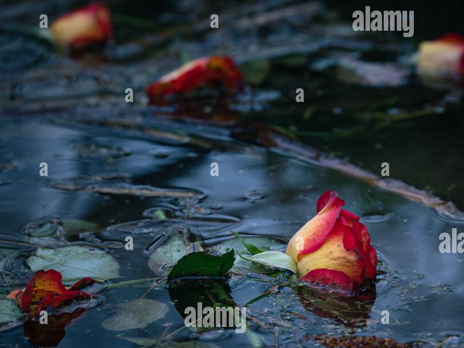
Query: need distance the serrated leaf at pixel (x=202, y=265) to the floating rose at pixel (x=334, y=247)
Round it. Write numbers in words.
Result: Nine centimetres
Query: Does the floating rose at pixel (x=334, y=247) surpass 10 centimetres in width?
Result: No
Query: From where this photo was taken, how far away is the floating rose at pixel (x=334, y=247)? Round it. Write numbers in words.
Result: Seventy-five centimetres
